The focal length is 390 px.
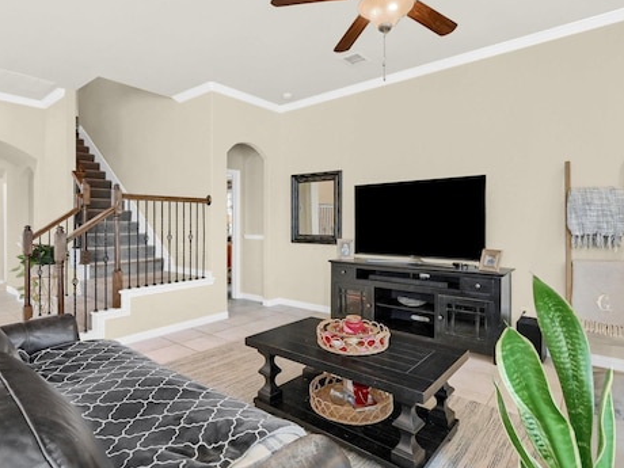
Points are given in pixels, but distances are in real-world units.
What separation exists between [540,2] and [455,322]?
2685 millimetres

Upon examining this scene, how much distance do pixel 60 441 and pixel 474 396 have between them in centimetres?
275

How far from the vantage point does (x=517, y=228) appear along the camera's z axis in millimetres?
3669

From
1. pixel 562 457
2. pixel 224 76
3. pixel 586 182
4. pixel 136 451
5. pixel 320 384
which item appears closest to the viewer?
pixel 562 457

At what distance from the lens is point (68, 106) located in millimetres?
4668

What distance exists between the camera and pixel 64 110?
469cm

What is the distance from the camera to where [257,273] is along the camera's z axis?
5.80 meters

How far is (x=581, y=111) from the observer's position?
131 inches

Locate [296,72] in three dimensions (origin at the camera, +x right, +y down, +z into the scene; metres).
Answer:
(-0.18, -1.81, 4.26)

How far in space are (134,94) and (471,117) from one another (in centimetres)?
480

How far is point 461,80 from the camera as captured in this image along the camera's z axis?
3.92 metres

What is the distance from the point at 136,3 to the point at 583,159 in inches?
151

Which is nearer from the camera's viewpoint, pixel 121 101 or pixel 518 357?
pixel 518 357

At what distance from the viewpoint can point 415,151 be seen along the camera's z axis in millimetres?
4273

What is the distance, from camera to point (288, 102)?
527 centimetres

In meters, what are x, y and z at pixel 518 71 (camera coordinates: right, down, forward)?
(1.91, -1.51, 3.60)

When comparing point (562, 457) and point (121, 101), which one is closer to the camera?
point (562, 457)

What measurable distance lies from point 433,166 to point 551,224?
1238mm

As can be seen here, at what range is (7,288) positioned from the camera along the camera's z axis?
20.9ft

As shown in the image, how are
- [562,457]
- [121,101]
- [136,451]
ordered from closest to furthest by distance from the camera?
[562,457] → [136,451] → [121,101]

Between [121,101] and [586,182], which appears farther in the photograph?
[121,101]

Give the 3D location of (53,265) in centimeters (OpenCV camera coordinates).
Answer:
(-296, 35, 431)

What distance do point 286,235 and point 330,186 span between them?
994 millimetres
